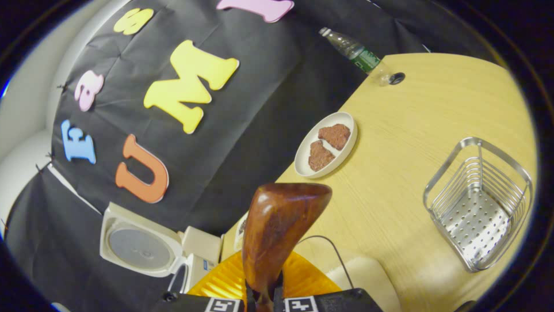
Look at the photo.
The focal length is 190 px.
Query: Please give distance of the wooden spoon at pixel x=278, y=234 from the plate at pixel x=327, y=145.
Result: ~42.8 centimeters
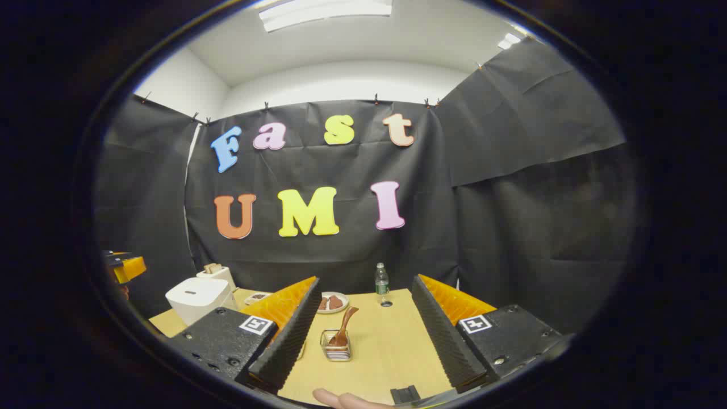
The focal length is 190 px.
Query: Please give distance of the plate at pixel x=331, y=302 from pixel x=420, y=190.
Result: ~87.2 centimeters
